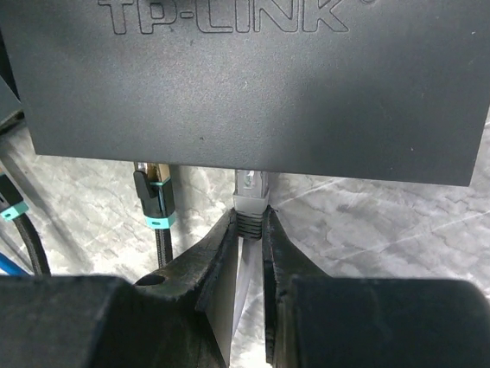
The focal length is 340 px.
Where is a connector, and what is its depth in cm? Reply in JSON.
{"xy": [251, 197], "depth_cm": 13.8}
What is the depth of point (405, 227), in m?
0.140
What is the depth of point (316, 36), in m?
0.099
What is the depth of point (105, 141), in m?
0.125
